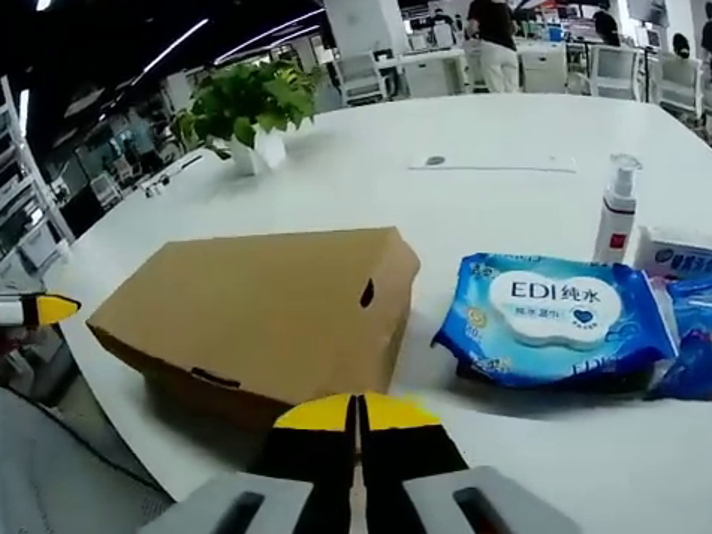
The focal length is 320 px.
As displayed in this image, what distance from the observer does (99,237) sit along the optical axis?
94.5 cm

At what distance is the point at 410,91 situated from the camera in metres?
2.776

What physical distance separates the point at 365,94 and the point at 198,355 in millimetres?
3337

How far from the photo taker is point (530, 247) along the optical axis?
0.998 ft

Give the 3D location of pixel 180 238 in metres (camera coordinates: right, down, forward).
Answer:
(-0.378, -0.059, 0.603)

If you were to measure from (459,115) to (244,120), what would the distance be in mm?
524

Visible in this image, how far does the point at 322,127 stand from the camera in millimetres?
966

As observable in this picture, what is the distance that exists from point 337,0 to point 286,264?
5.699 metres

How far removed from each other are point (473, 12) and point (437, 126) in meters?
2.176

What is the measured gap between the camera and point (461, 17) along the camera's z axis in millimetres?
4209

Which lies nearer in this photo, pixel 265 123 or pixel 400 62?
pixel 265 123

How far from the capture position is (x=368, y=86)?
2.876m

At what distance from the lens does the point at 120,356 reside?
245 mm

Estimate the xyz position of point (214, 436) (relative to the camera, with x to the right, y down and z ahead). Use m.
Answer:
(-0.126, 0.152, 0.233)

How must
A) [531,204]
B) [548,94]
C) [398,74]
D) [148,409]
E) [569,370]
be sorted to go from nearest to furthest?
1. [569,370]
2. [148,409]
3. [531,204]
4. [548,94]
5. [398,74]

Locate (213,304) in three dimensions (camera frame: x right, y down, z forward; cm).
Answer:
(-10.3, 2.8, 21.1)

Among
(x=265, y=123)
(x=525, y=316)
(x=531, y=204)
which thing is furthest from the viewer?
(x=265, y=123)

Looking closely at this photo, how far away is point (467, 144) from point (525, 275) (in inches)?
16.30

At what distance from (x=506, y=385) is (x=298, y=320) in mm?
138

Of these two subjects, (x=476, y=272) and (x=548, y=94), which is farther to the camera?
(x=548, y=94)

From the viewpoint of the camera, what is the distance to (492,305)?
21.8cm

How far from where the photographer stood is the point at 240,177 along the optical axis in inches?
31.30

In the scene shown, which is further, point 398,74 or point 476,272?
point 398,74
